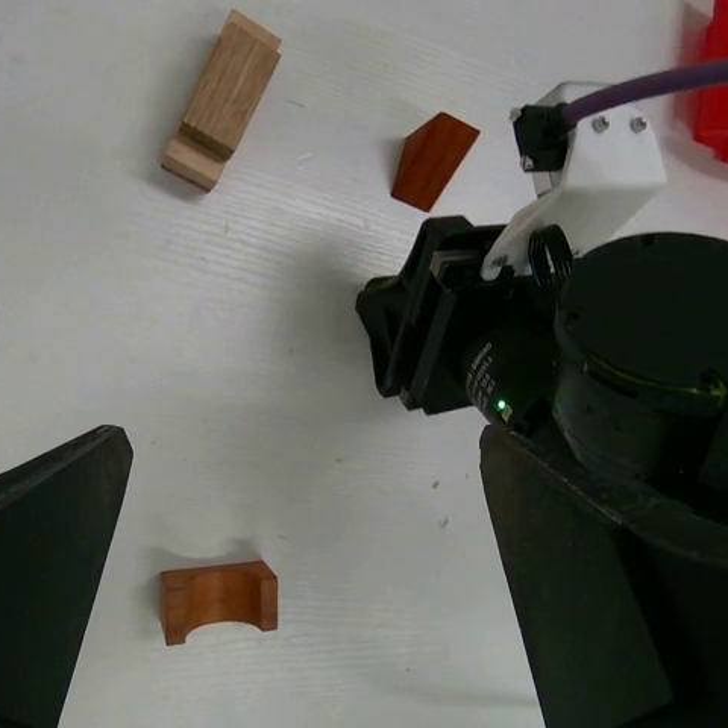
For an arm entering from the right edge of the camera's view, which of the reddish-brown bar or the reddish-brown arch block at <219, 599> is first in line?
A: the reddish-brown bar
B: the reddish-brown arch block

A

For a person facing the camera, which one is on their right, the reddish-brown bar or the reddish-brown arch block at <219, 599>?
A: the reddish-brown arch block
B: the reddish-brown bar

A

